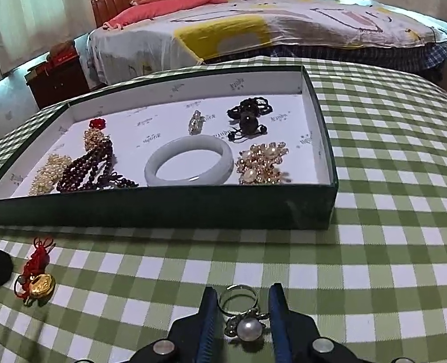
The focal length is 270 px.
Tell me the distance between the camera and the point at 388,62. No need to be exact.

about 32 in

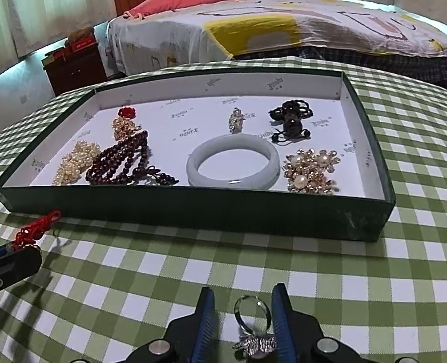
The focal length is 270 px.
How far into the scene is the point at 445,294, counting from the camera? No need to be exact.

about 4 in

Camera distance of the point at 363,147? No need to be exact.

about 7 in

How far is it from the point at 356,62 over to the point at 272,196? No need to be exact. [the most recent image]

about 29 in

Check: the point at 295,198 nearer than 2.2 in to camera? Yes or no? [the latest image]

no

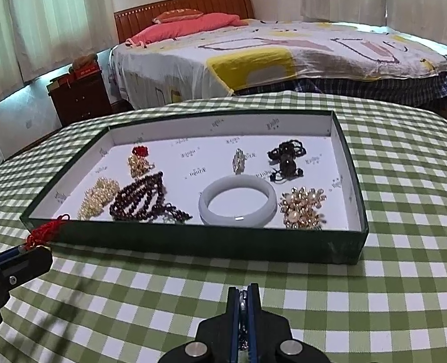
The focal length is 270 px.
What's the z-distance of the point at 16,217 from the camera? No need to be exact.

about 12 in

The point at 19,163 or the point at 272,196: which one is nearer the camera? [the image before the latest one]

the point at 272,196

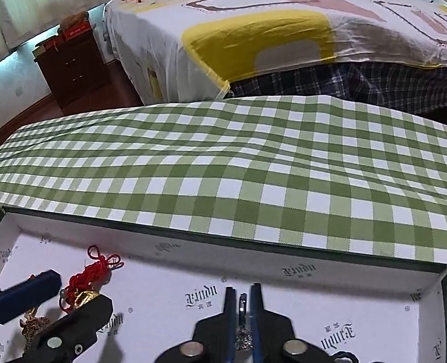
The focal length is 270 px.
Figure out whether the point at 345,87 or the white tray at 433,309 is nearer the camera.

the white tray at 433,309

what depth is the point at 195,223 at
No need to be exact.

about 7 in

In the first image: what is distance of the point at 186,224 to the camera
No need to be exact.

about 7 in

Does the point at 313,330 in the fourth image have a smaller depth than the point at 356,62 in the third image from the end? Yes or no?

yes

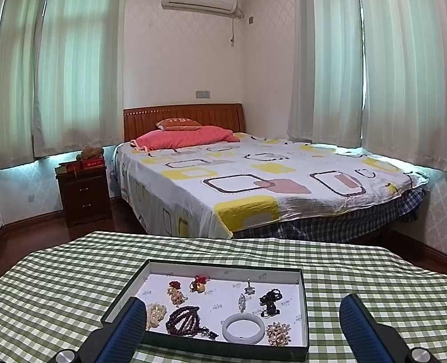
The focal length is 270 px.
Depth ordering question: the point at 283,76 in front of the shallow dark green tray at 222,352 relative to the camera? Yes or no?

no

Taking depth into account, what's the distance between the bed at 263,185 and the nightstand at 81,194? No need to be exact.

about 71 in

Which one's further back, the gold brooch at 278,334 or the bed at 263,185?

the bed

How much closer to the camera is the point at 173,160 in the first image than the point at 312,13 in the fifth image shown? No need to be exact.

67 in

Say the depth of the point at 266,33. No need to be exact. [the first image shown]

about 22 in

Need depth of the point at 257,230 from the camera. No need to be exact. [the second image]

about 6 in

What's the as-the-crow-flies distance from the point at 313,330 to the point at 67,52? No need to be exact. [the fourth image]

about 83 in

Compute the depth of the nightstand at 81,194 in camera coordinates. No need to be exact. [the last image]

about 85 in

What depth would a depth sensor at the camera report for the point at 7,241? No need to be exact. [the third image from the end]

about 11 in

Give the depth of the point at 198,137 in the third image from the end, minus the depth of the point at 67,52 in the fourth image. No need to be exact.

-46 in

